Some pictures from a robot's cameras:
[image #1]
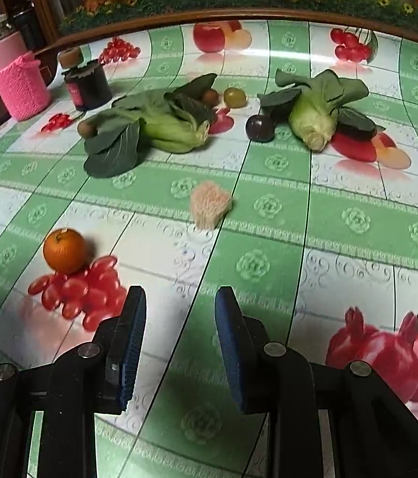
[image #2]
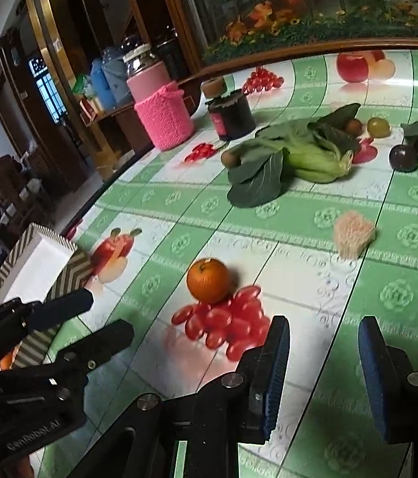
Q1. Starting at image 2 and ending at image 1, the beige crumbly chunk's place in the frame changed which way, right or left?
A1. left

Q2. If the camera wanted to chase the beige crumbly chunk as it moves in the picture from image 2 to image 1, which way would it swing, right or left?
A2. left

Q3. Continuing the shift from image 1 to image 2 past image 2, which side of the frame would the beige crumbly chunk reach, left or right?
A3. right

